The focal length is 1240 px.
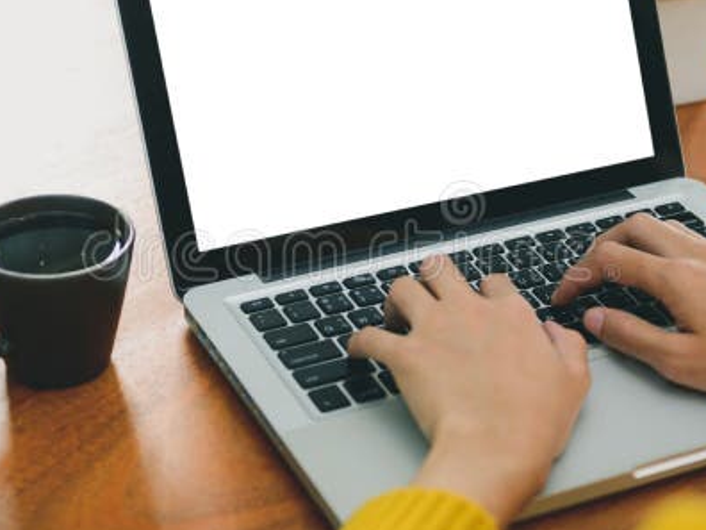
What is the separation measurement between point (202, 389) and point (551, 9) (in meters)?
0.37

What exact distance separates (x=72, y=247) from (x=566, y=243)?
33 centimetres

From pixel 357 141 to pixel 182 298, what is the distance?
0.16 m

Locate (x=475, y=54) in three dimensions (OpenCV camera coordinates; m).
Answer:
(0.09, -0.15, 0.86)

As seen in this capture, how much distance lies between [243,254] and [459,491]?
25 centimetres

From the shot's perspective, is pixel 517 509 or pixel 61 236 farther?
pixel 61 236

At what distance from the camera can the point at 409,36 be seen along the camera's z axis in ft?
2.77

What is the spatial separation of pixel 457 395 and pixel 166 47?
293mm

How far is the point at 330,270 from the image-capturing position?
81 centimetres

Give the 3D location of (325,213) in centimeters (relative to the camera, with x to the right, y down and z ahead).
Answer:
(-2, -3, 82)

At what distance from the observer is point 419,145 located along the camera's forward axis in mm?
850

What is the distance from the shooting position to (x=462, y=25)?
86 cm

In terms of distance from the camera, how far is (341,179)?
2.72ft

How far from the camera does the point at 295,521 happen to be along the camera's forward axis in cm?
67

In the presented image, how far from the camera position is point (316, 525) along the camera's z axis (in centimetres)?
67

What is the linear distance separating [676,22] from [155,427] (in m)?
0.58

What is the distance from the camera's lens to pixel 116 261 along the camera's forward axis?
70cm

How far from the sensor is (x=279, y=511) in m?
0.68

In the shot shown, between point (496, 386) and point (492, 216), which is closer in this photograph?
point (496, 386)

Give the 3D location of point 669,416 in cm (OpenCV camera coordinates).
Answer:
(18, 9, 72)

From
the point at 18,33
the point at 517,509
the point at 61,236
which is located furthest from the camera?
the point at 18,33

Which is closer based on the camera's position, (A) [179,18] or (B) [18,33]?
(A) [179,18]

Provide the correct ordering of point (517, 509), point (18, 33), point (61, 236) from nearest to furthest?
point (517, 509) → point (61, 236) → point (18, 33)
